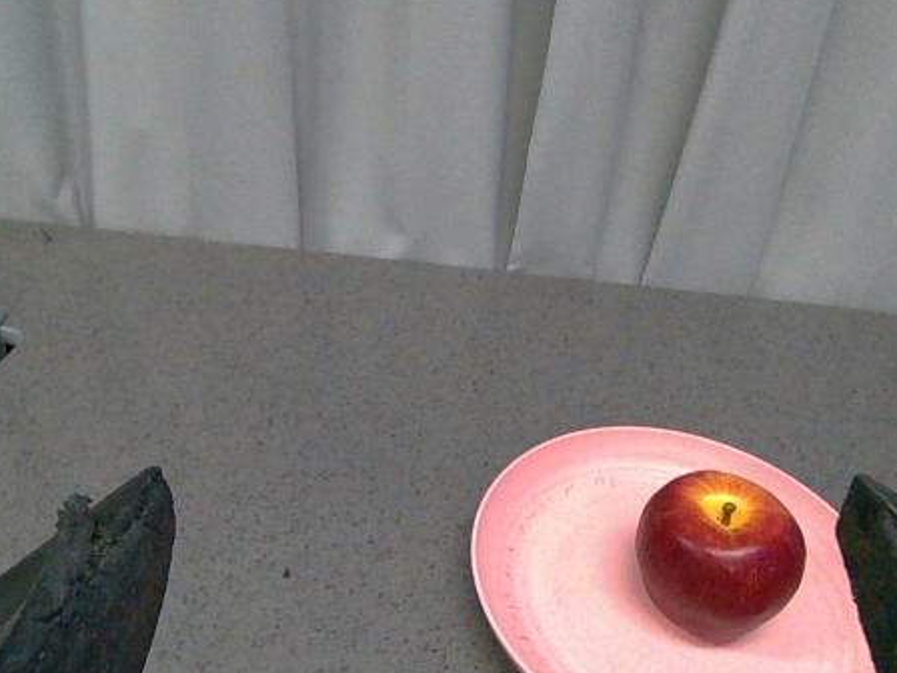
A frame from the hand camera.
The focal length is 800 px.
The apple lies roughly 32.1 cm from the fingertips.
